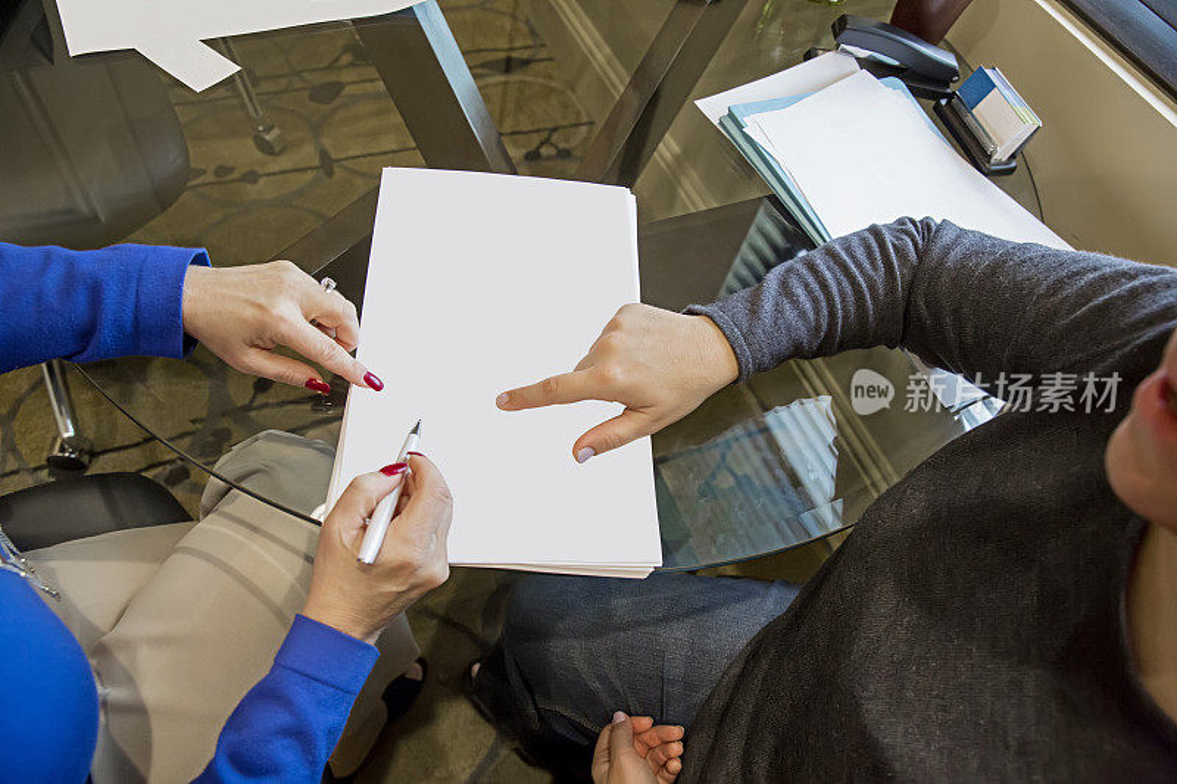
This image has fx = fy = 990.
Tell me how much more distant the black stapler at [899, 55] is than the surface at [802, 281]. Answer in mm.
186
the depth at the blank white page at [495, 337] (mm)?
707
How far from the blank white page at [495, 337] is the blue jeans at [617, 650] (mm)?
282
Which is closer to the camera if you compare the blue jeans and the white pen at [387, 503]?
white pen
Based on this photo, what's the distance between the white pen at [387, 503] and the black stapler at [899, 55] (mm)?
634
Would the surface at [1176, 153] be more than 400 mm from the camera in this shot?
yes
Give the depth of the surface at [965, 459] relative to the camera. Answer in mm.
608
